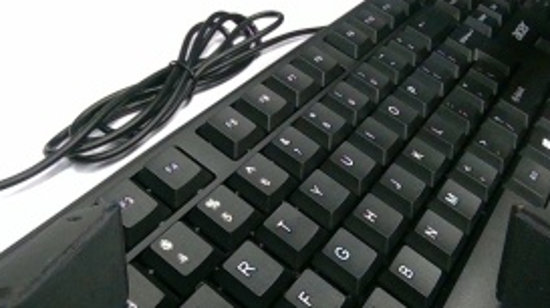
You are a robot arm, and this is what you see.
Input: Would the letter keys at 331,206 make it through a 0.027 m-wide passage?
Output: Yes.
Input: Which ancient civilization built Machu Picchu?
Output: The Inca built Machu Picchu.
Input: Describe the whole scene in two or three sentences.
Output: A black computer keyboard with white lettering fills most of the view, set at an angle on a white surface. A bundled black cable lies behind it at the upper left. Dark gripper fingers show at the lower left and right edges.
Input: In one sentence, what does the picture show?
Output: The picture shows a close view of a black keyboard and its coiled cable on a white surface, with dark gripper parts at the edges.
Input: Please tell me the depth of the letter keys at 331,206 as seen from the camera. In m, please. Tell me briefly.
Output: Close to 0.14 m.
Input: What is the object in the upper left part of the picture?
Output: It is a black cable bundled into loops.
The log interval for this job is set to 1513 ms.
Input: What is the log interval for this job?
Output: The log interval is 1513 ms.
